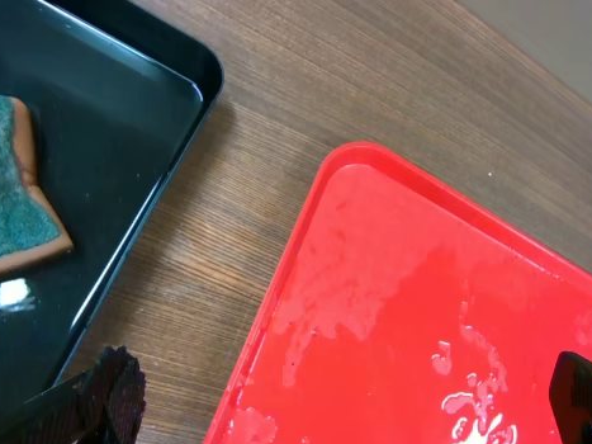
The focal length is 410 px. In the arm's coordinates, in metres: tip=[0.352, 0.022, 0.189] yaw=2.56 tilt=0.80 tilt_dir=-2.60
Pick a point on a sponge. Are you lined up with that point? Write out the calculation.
Sponge: at (4, 232)
Going straight down, the gripper lands at: (220, 346)
Error right in the image ≈ -0.118 m
Error up in the image ≈ 0.056 m
Image right, in the arm's axes = (cos(yaw), sin(yaw)) = (cos(2.56), sin(2.56)) = (-0.836, 0.549)
Image up, in the arm's axes = (-sin(yaw), cos(yaw)) = (-0.549, -0.836)
Move = error right * image right + error up * image up = -0.118 * (-0.836, 0.549) + 0.056 * (-0.549, -0.836) = (0.068, -0.112) m
Target = tip + move = (0.352, 0.022) + (0.068, -0.112) = (0.420, -0.090) m
Distance to move = sqrt(0.068^2 + (-0.112)^2) = 0.131 m
Lined up (within 0.02 m)? 0.131 >= 0.02, so no
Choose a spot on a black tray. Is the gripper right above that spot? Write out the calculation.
Black tray: at (113, 78)
Going straight down, the gripper lands at: (220, 346)
Error right in the image ≈ -0.087 m
Error up in the image ≈ 0.175 m
Image right, in the arm's axes = (cos(yaw), sin(yaw)) = (cos(2.56), sin(2.56)) = (-0.836, 0.549)
Image up, in the arm's axes = (-sin(yaw), cos(yaw)) = (-0.549, -0.836)
Move = error right * image right + error up * image up = -0.087 * (-0.836, 0.549) + 0.175 * (-0.549, -0.836) = (-0.023, -0.194) m
Target = tip + move = (0.352, 0.022) + (-0.023, -0.194) = (0.329, -0.172) m
Distance to move = sqrt((-0.023)^2 + (-0.194)^2) = 0.195 m
Lined up (within 0.02 m)? 0.195 >= 0.02, so no
